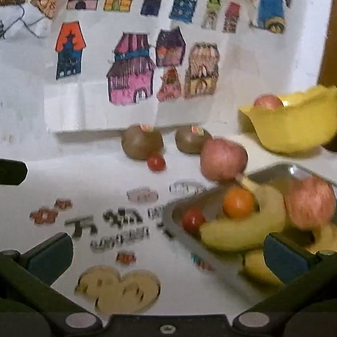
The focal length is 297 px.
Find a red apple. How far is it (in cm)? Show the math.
Pixel: (222, 158)
Edges: (200, 154), (245, 168)
Span in the image = sqrt((245 - 200)^2 + (168 - 154)^2) = 47 px
Actual span ≈ 6.7 cm
Depth = focal length * actual span / span in the image = 297 * 6.7 / 47 = 42.3 cm
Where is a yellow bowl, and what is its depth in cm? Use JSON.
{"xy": [299, 125], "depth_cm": 47.2}
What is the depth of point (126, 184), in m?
0.39
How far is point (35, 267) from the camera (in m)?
0.09
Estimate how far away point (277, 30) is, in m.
0.57
